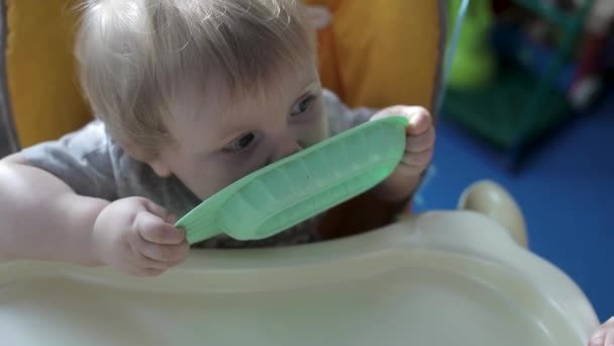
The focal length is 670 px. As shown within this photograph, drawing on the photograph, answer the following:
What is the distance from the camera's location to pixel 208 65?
1.54ft

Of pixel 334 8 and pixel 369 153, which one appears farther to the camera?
pixel 334 8

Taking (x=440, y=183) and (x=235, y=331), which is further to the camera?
(x=440, y=183)

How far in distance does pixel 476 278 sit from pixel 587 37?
996 millimetres

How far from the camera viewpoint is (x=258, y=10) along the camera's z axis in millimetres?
481

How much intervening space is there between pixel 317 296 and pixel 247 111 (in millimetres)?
168

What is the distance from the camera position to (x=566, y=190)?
50.9 inches

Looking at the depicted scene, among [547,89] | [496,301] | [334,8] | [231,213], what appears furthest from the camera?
[547,89]

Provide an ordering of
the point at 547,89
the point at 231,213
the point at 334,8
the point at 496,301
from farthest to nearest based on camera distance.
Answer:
the point at 547,89 > the point at 334,8 > the point at 496,301 > the point at 231,213

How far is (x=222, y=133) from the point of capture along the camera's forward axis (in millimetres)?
497

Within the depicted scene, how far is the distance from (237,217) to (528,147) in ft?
3.40

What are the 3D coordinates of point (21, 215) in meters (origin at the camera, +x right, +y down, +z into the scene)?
(-0.22, 0.03, 0.52)

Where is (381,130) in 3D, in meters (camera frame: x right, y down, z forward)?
(0.05, -0.03, 0.49)

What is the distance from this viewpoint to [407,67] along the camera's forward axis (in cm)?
63

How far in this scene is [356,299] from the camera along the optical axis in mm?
550

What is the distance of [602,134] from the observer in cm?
138

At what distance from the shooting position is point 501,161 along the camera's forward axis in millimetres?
1350

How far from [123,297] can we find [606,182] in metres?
1.06

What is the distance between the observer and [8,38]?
603mm

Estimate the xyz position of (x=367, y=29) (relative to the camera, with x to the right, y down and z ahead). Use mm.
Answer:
(58, -138, 647)

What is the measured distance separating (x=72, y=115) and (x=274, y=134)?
26 centimetres

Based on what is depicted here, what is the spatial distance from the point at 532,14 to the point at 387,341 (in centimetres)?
111

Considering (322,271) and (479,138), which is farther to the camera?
(479,138)
